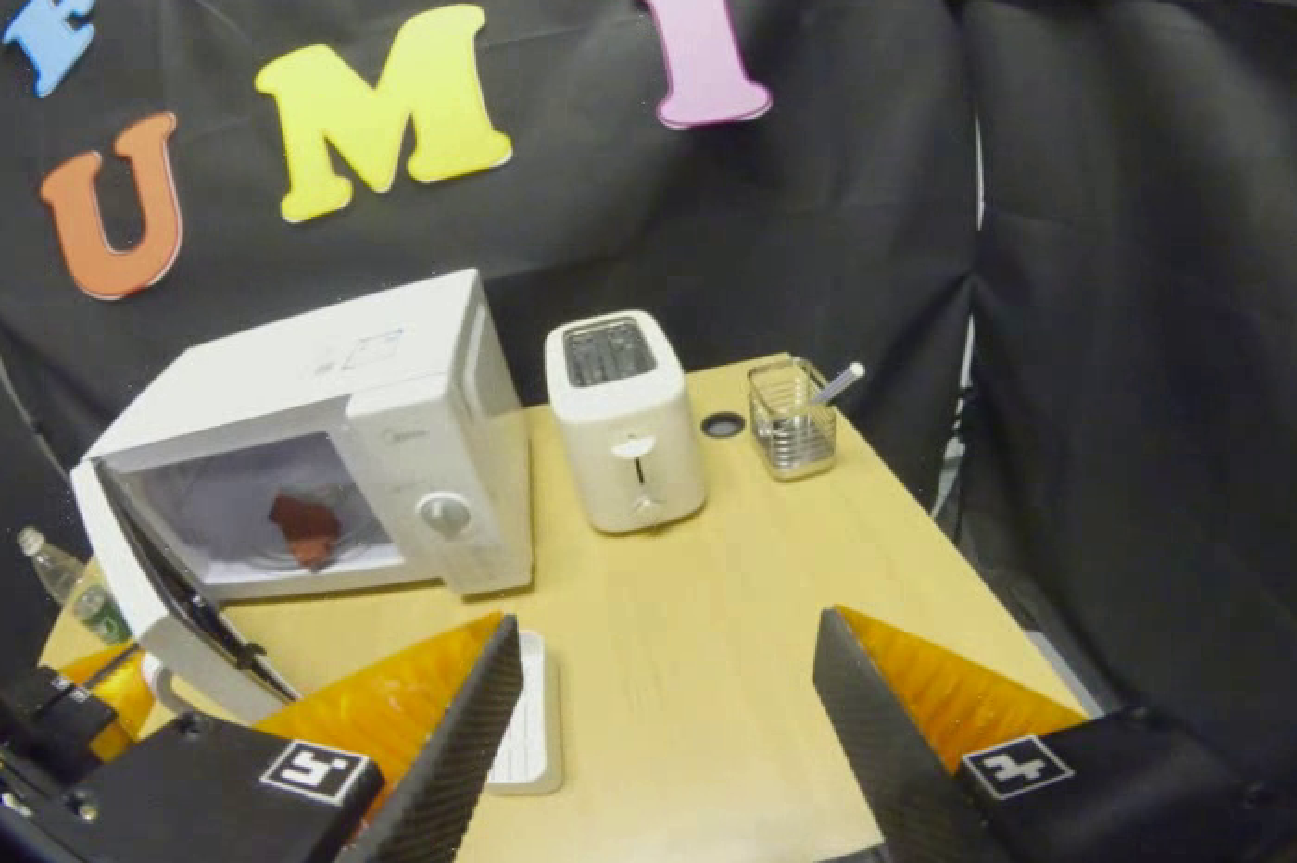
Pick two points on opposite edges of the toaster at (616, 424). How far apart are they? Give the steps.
True span ≈ 11.9 cm
Edge pixels: (562, 438), (690, 406)
Span in the image = √((690 − 562)² + (438 − 406)²) = 132 px
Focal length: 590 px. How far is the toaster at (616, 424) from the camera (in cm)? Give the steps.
Depth = focal length × true span ÷ span in the image = 590 × 11.9 ÷ 132 = 53.2 cm
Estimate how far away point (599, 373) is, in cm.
57.2
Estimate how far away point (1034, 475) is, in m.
0.873
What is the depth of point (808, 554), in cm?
51.8
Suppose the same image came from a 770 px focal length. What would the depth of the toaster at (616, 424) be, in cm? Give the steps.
Depth = focal length × true span ÷ span in the image = 770 × 11.9 ÷ 132 = 69.4 cm
